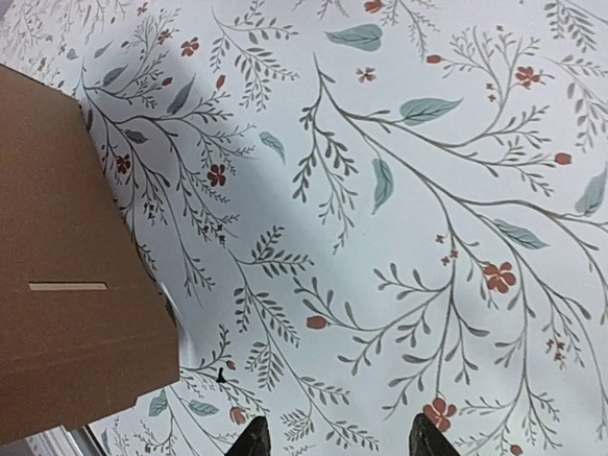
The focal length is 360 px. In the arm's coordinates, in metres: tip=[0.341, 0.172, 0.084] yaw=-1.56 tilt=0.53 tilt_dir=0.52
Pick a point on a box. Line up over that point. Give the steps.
Box: pixel (89, 338)
Going straight down, the gripper lands at: (383, 357)
Error right in the picture ≈ -0.122 m
Error up in the picture ≈ 0.015 m
Picture right, in the arm's axes = (cos(yaw), sin(yaw)) = (cos(-1.56), sin(-1.56)) = (0.011, -1.000)
Picture up, in the arm's axes = (-sin(yaw), cos(yaw)) = (1.000, 0.011)
Move = error right * picture right + error up * picture up = -0.122 * (0.011, -1.000) + 0.015 * (1.000, 0.011) = (0.014, 0.122) m
New position = tip + move = (0.341, 0.172) + (0.014, 0.122) = (0.355, 0.294) m
Length of the move = sqrt(0.014^2 + 0.122^2) = 0.123 m
Lined up before the move (within 0.02 m)? 0.123 >= 0.02, so no
